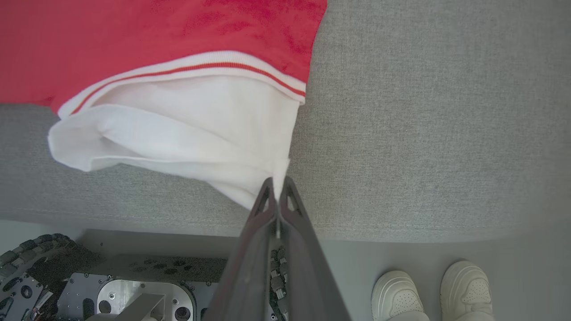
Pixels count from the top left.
the spot at x=63, y=23 z distance from camera = 14.3 cm.
straight-line distance the spot at x=478, y=45 to the spot at x=465, y=47 = 1.1 cm.
true distance the spot at x=376, y=174 to the spot at x=453, y=69 = 9.4 cm.
depth of the spot at x=453, y=69 = 15.6 cm.
estimated depth of the spot at x=147, y=183 = 16.8 cm.
